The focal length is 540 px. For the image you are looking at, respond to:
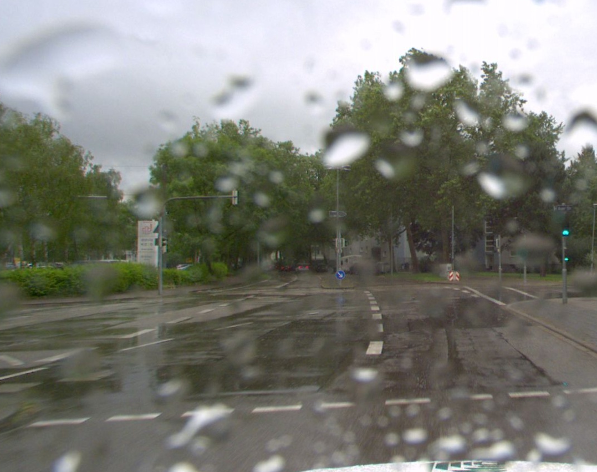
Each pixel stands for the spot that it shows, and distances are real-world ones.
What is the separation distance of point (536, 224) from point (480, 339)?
33.8 meters

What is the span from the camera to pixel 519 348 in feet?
28.6

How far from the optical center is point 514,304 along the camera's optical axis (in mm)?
17300

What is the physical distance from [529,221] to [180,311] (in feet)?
96.6

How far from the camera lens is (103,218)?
69.0 meters

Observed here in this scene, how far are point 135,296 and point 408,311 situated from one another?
18.3 meters

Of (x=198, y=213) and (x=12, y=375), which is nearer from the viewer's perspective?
(x=12, y=375)

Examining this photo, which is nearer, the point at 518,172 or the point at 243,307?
the point at 243,307

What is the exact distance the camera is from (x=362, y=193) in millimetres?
44903

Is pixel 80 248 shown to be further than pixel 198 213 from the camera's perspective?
Yes

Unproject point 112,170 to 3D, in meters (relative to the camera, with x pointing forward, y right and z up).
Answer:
(67.10, -18.63, 6.83)

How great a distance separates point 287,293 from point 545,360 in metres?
22.6

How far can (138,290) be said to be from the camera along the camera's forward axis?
34166 millimetres

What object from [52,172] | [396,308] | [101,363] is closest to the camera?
[101,363]

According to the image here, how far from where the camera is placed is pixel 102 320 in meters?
30.8

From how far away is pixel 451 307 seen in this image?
134 ft

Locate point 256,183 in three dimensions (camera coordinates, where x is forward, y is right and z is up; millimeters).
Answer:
(47685, -2798, 4267)

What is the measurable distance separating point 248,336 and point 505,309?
8.37m

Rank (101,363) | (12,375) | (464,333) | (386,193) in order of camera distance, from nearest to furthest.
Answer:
1. (12,375)
2. (101,363)
3. (464,333)
4. (386,193)

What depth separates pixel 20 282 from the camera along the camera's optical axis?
27.7 m

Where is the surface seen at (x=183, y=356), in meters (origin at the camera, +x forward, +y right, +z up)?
(9.75, -1.73, -1.99)

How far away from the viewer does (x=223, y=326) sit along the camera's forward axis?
1424cm

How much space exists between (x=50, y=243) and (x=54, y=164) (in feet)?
51.6
